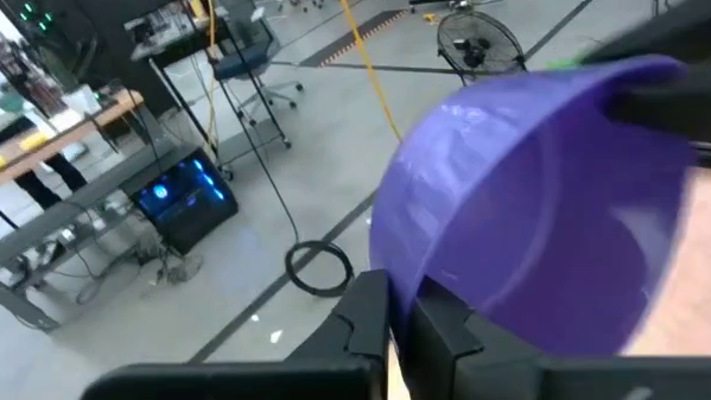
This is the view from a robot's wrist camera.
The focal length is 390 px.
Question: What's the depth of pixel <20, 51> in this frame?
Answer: 2.17 m

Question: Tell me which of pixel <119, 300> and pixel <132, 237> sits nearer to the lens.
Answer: Pixel <119, 300>

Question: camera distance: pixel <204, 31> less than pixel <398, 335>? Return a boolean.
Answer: False

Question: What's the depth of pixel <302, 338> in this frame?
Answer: 1.57 m

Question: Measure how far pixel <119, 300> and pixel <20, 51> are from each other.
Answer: 1.53 m

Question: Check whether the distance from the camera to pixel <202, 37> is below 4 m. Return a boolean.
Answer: True

